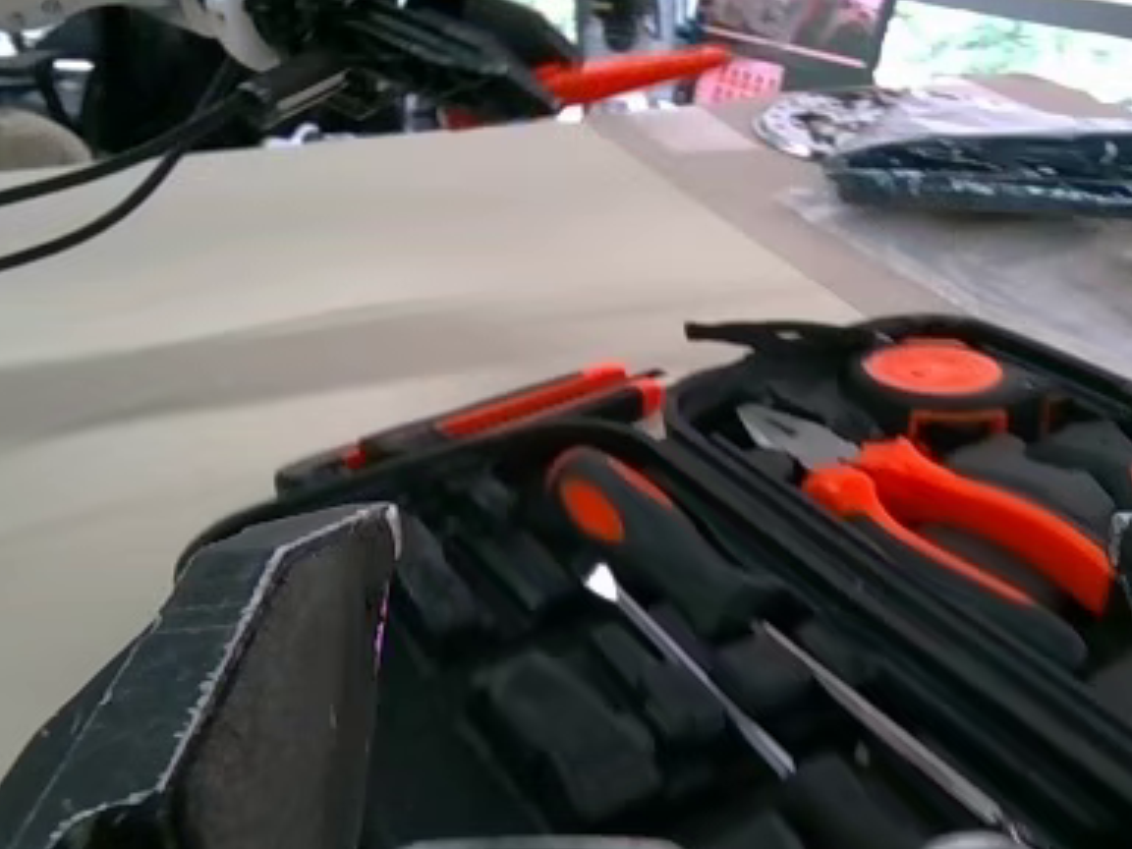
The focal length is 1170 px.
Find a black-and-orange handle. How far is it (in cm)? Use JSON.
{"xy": [608, 499], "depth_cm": 32.5}
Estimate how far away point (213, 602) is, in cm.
7.1
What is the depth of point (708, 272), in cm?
55.2
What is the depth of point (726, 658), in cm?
27.2
